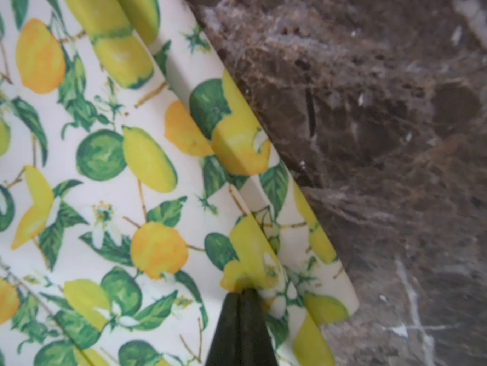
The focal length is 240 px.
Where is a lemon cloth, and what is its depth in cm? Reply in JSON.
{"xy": [158, 11], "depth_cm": 8.0}
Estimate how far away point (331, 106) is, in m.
0.087
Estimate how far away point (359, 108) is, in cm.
8.6
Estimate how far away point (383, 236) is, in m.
0.097
